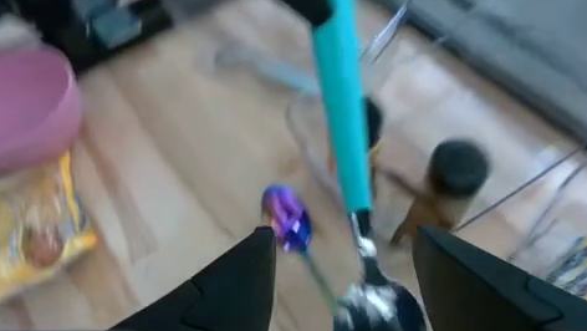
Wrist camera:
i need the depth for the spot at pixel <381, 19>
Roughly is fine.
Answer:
I'd say 55 cm.
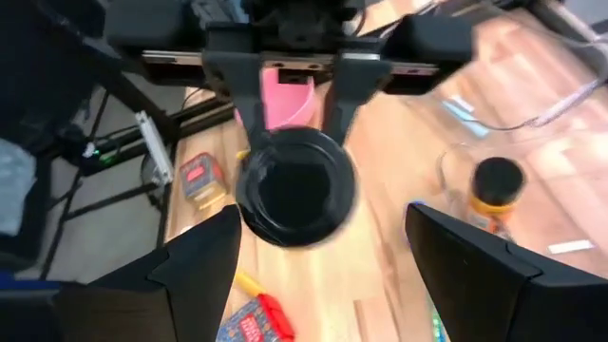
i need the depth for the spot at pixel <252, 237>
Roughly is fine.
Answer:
I'd say 50 cm.
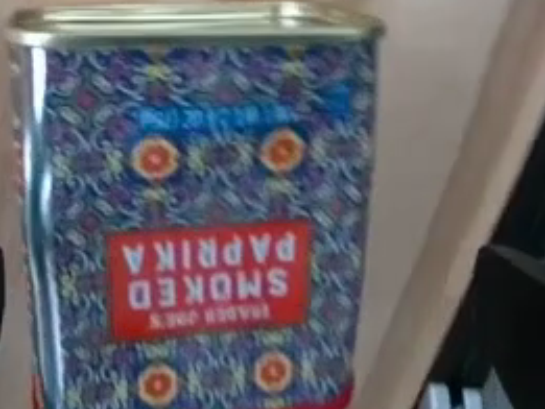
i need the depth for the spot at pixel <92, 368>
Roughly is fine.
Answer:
I'd say 12 cm.
